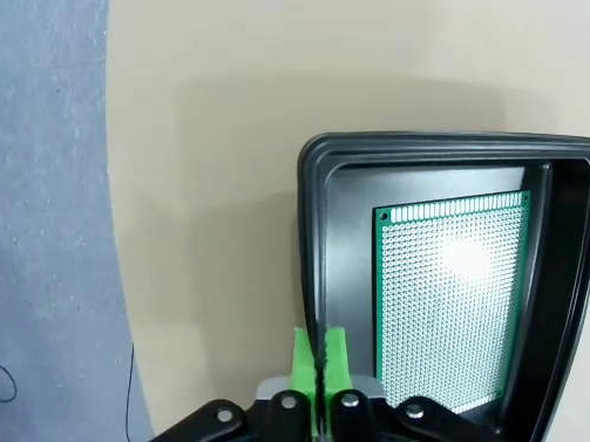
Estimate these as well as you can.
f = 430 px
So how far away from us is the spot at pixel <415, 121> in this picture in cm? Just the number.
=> 16.8
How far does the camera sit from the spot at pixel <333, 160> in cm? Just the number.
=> 11.6
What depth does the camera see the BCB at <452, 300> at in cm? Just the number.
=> 16.3
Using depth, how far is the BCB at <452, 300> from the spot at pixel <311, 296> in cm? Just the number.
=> 7.1
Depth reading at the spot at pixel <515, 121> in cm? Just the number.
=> 17.8
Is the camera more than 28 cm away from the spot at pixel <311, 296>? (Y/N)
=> N
